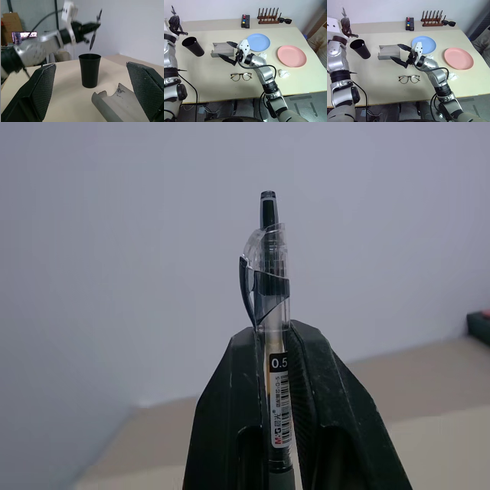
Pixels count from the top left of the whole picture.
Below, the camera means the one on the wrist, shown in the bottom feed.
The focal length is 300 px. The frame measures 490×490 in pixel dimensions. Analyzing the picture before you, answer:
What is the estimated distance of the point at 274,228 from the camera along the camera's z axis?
0.314 ft

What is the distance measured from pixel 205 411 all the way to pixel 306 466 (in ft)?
0.083

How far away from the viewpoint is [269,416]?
9.6 centimetres

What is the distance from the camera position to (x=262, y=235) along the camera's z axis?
9.6cm

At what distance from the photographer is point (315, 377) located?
6.6 cm

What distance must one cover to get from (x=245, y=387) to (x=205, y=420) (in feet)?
0.037

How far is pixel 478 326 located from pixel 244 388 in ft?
1.963

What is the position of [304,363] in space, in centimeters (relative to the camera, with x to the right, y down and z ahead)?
(1.4, 1.4, 7.1)

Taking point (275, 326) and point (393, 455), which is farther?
point (275, 326)

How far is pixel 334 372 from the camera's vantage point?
68mm

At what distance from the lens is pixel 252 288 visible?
0.343 ft

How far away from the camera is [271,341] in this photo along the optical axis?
0.311 feet

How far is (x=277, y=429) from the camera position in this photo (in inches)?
3.75

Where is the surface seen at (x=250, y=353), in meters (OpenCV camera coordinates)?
(0.001, 0.012, 0.077)
